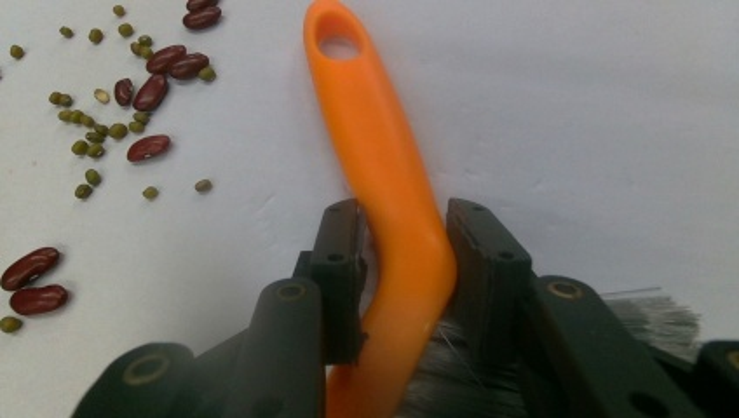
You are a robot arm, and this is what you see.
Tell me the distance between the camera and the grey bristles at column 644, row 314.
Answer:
87 mm.
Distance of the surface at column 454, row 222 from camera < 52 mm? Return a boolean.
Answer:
false
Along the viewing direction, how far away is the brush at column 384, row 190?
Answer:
It's about 90 mm away.
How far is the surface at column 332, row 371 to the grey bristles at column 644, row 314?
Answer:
approx 73 mm
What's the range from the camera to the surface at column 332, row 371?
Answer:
Roughly 79 mm from the viewpoint.
